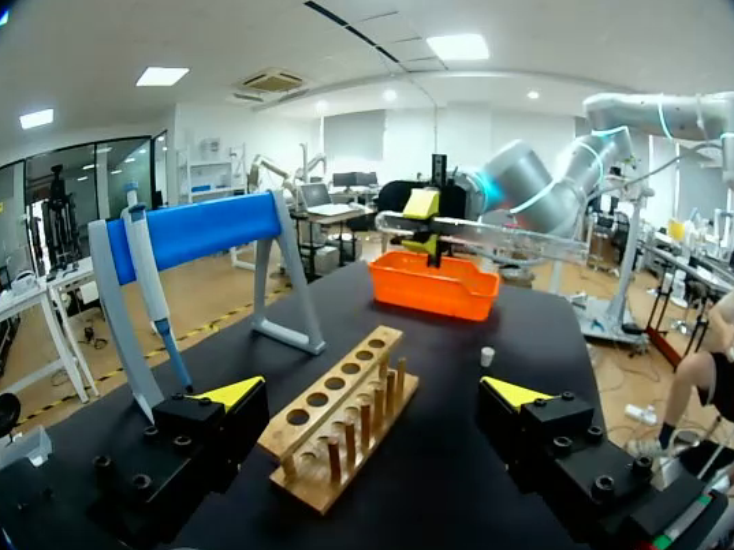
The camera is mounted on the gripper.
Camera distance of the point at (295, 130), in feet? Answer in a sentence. It's roughly 18.2 ft from the lens.
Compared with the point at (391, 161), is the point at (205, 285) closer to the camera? Yes
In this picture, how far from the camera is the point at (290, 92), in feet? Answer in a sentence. The camera is 13.3 ft from the point at (290, 92).
